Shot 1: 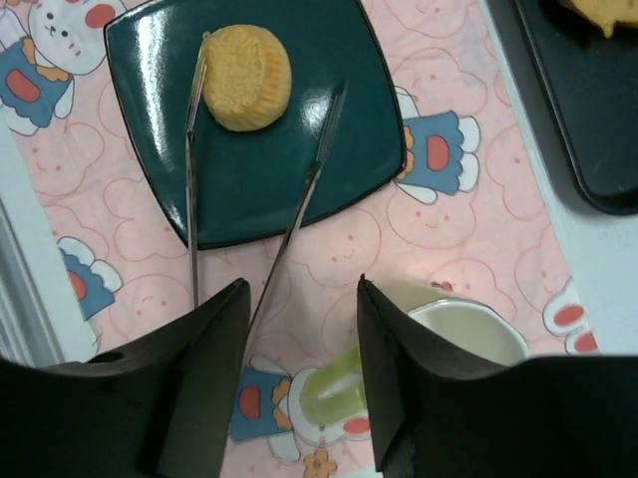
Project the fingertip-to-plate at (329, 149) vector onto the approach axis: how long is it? Approx. 14.4 cm.
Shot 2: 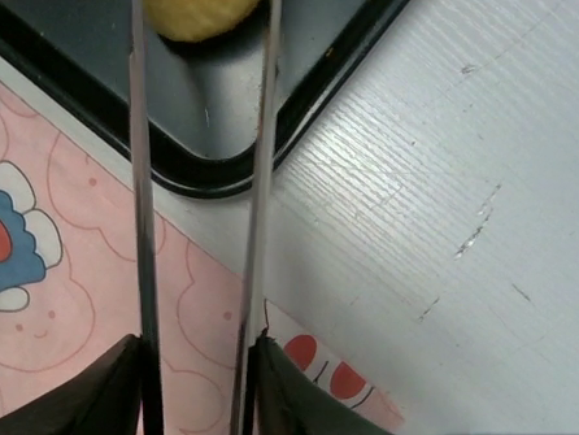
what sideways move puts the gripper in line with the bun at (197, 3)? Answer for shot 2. Maybe 0.3 cm left.
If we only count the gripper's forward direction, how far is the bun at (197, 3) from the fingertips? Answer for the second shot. Approximately 12.4 cm.
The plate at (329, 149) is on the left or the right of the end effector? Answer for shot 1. The answer is right.
